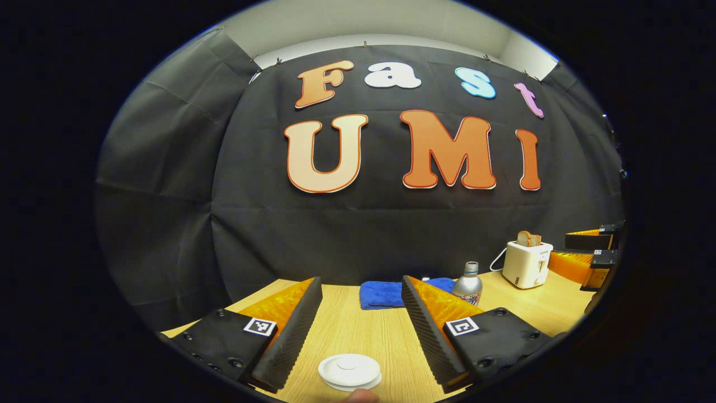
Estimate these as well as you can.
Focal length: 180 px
(1) I need to know: is the wooden table at x=358, y=335 over 200 mm from the camera? Reply YES or NO.
Solution: YES
(2) The wooden table at x=358, y=335 and the surface at x=395, y=332: distance, in mm?
Solution: 82 mm
(3) Tell which is farther away: the surface at x=395, y=332 or the surface at x=416, y=117.
Solution: the surface at x=416, y=117
(4) Camera-to-surface at x=288, y=210 range, in mm?
Solution: 619 mm
(5) Distance from camera to the surface at x=484, y=122: does it exceed 220 mm? Reply YES or NO.
Solution: YES
(6) Estimate the real-world distance between the surface at x=416, y=117 and the surface at x=339, y=114. Give it in mm.
Solution: 288 mm
(7) Distance of the surface at x=339, y=114 from the lens, in mm?
Solution: 601 mm
